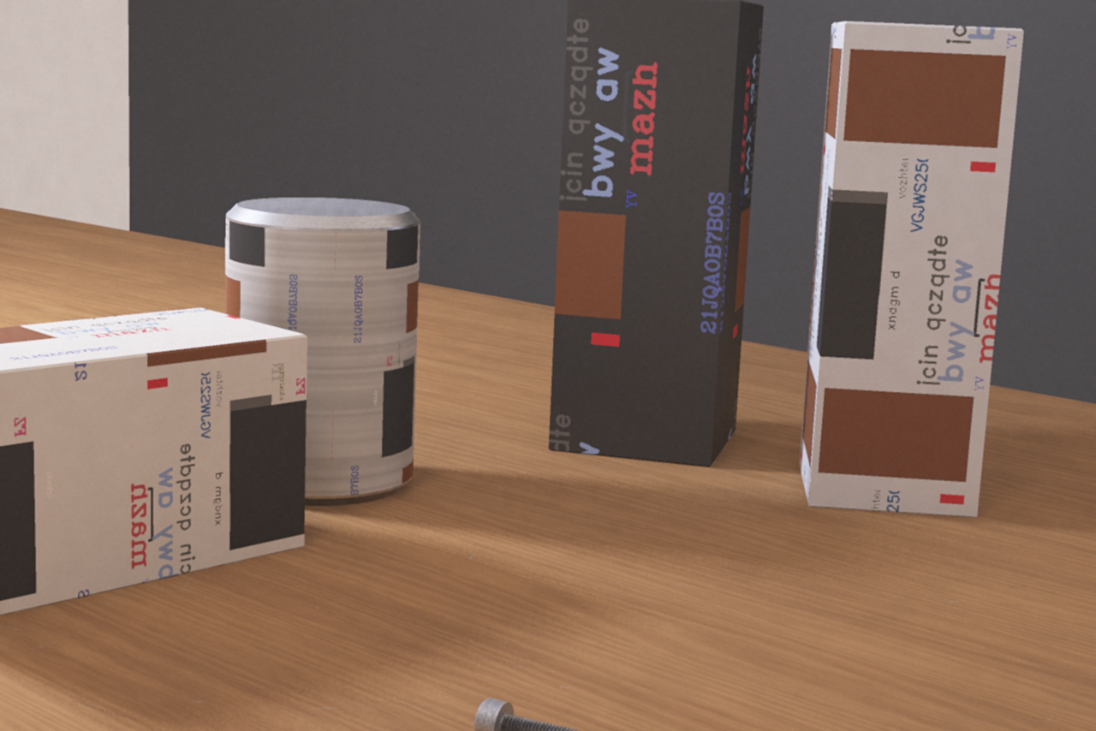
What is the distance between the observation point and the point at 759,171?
4.253ft

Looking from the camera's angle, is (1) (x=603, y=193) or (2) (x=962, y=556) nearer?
(2) (x=962, y=556)

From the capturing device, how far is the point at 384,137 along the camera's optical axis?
5.111ft

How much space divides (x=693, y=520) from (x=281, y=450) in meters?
0.164

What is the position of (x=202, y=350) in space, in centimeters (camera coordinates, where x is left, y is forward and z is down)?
(11.1, 54.1, -0.5)

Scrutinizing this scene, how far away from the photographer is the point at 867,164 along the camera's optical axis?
636mm

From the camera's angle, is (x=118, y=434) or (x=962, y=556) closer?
(x=118, y=434)

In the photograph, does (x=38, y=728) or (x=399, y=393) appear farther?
(x=399, y=393)

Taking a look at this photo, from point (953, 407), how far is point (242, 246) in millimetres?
278

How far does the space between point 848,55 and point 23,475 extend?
333mm

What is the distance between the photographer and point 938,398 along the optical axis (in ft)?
2.133

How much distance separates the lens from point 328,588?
21.43 inches

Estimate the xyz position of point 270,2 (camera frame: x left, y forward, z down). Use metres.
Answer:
(0.271, 1.638, -0.354)

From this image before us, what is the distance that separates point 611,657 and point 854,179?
0.765 ft

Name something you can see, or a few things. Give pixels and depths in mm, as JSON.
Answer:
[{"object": "can", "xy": [348, 323], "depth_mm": 621}]

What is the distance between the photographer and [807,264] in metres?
1.279

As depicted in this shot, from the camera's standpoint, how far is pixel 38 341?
21.22 inches

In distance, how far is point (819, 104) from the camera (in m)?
1.255
